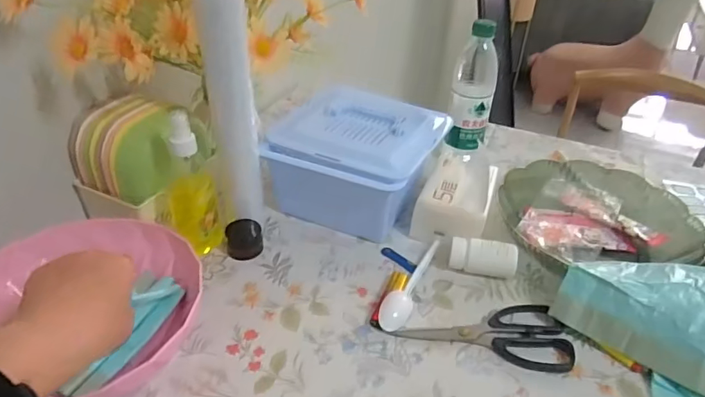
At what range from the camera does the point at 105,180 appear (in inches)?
23.58

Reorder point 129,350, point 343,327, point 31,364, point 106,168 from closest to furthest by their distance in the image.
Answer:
1. point 31,364
2. point 129,350
3. point 343,327
4. point 106,168

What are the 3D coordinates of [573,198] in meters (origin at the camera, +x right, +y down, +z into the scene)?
(0.316, 0.000, 0.702)

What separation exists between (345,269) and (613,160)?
0.540m

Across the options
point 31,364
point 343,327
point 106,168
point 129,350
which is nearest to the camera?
point 31,364

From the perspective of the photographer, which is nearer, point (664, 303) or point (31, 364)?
point (31, 364)

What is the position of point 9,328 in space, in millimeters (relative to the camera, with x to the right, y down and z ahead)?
(-231, 88, 331)

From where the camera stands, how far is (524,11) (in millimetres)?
2610

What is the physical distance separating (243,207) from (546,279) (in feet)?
1.276

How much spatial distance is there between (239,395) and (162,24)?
40.6 centimetres

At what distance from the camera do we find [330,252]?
622mm

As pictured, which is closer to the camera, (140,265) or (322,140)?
(140,265)

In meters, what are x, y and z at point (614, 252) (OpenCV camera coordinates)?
(0.347, 0.072, 0.648)

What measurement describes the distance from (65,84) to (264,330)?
1.220ft

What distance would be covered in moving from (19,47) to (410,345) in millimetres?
521

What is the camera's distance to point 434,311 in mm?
554

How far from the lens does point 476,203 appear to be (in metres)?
0.608

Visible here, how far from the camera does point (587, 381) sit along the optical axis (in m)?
0.485

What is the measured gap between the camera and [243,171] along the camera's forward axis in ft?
1.984

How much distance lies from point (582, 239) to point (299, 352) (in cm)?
39.8

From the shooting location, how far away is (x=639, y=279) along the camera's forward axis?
53.2 centimetres

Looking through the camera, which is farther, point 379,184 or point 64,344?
point 379,184

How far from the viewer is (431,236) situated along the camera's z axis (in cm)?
64.2
